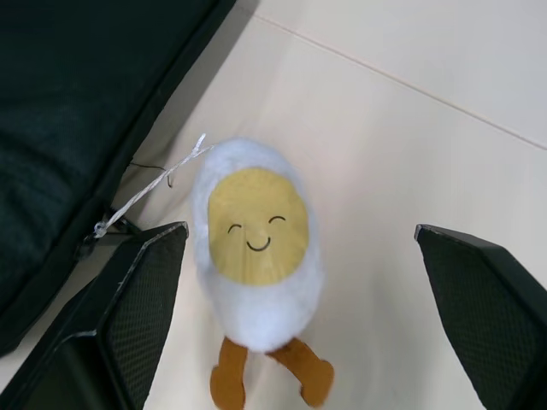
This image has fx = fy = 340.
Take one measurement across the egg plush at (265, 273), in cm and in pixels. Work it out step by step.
Physical size ≈ 4.9 cm
Opposite edges: (200, 281), (322, 267)
Size in pixels = √((322 − 200)² + (281 − 267)²) = 123 px
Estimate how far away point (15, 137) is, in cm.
12.6
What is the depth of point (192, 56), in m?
0.174
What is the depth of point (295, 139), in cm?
18.1
